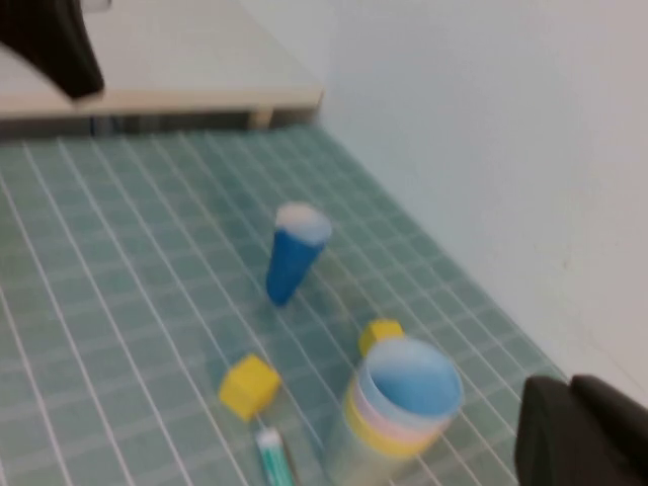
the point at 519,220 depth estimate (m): 0.697
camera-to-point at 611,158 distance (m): 0.602
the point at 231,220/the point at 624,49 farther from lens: point at 231,220
